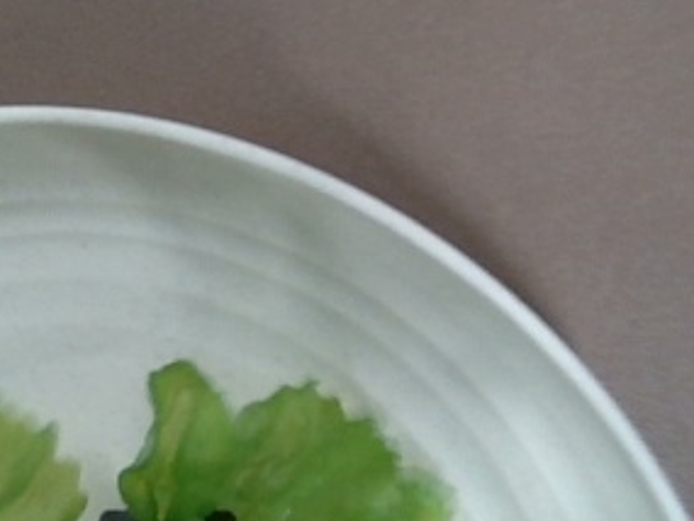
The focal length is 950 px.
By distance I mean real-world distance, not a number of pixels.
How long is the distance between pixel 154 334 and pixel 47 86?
0.05 metres

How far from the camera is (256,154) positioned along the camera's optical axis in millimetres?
142

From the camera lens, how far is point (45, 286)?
0.532 ft

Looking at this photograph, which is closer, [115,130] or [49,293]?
[115,130]

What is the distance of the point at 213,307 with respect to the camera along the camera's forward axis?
16.3 centimetres

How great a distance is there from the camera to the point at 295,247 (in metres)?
0.15

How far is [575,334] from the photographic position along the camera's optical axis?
16.7 cm

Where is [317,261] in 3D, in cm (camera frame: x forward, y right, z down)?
(15.4, -0.5, 0.0)

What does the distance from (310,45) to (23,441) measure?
88 millimetres

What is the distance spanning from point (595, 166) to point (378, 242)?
1.64 inches

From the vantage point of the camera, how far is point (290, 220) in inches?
5.89

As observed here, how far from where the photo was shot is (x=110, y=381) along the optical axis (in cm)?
16.7

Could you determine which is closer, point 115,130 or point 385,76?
point 115,130

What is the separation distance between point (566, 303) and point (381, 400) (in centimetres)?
3.6

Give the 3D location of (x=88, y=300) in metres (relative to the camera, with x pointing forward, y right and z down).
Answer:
(0.164, -0.046, 0.007)

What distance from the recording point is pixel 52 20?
0.16 m

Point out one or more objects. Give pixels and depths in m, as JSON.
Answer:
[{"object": "beige plate", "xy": [47, 237], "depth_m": 0.157}, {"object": "lettuce", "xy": [290, 493], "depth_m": 0.161}]
